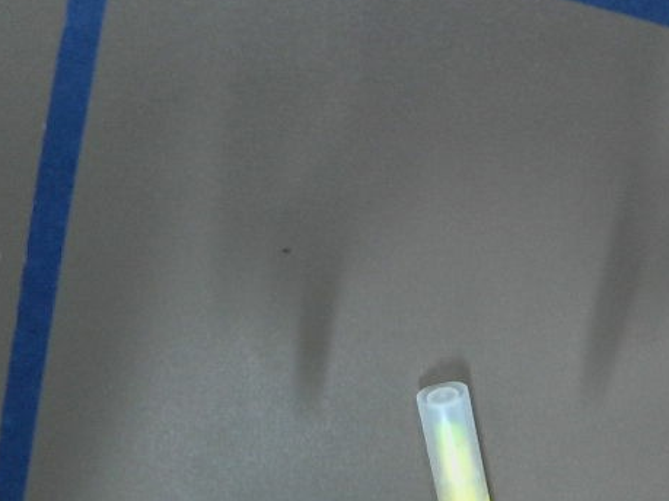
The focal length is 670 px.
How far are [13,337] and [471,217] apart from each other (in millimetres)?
135

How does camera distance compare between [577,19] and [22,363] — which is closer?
[577,19]

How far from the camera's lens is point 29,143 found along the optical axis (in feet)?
0.615

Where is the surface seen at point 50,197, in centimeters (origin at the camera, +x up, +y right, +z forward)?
(1.5, -7.8, 19.1)

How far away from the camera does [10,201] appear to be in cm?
19.1

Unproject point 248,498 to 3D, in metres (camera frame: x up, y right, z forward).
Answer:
(-0.076, -0.026, 0.210)

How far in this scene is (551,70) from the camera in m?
0.180

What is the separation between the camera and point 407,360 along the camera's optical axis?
0.654ft

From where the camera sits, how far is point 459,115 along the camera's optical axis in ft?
0.602

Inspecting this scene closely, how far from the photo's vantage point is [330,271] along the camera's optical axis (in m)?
0.194

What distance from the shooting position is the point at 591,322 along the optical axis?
196 millimetres

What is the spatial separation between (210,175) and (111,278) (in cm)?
4.1

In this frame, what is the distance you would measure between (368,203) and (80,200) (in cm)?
7.9

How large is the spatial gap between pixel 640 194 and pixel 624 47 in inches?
1.63

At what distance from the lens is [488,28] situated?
0.178 metres

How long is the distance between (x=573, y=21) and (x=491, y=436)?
0.123 meters

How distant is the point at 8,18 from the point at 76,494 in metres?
0.138

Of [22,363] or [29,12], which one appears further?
[22,363]

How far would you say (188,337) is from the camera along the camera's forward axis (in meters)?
0.199

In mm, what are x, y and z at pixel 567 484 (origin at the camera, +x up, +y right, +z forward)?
(-74, 73, 207)
